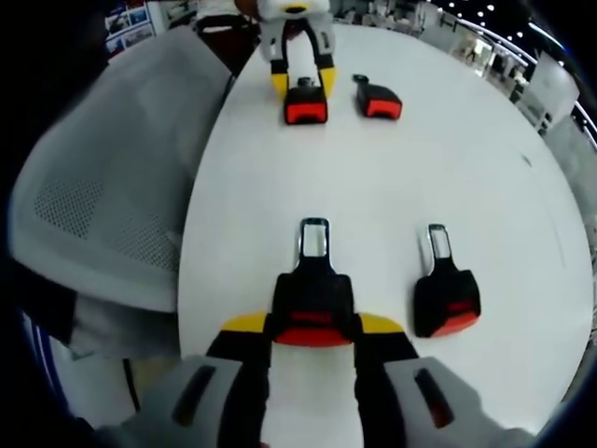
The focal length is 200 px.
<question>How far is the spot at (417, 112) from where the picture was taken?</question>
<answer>23.1 centimetres</answer>
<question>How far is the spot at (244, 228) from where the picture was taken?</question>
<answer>16.0 centimetres</answer>
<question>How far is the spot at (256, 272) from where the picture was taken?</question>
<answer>14.4 centimetres</answer>
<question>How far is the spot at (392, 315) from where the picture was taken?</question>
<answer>12.5 centimetres</answer>
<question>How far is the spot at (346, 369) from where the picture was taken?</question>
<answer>11.1 centimetres</answer>
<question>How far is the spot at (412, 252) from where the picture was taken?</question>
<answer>14.4 centimetres</answer>
